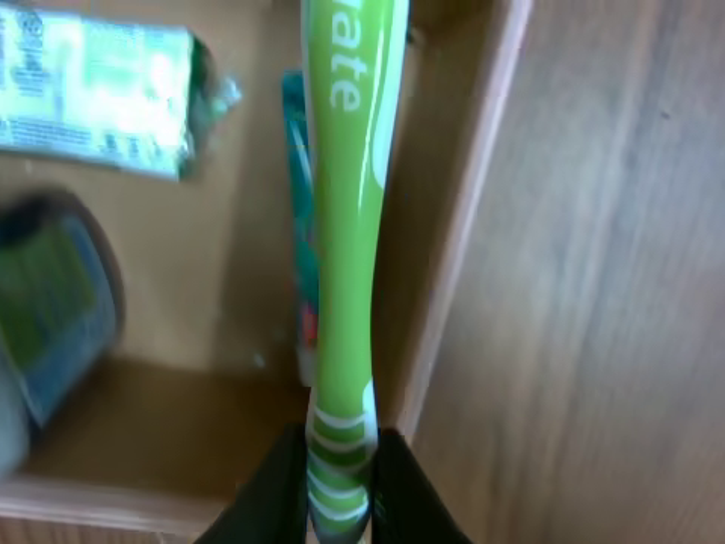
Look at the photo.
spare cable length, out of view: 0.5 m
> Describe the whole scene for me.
A black gripper at the bottom edge is holding a long, bright green handle with white markings over a shallow brown box. Inside the box are a shiny green and white packet, a thin teal item and a blurry rounded item with a green and blue label. The box sits on a brown wood-look surface.
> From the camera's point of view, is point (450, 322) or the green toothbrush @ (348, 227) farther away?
Point (450, 322).
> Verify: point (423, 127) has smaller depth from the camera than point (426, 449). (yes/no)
Yes.
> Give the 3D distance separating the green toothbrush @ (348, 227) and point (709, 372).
Approximately 30.2 cm.
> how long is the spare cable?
The spare cable is 0.5 m long.
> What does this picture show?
It shows a gripper holding a green and white handle above a brown box with a few packaged items in it, on a wood-look surface.
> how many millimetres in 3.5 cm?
35 mm
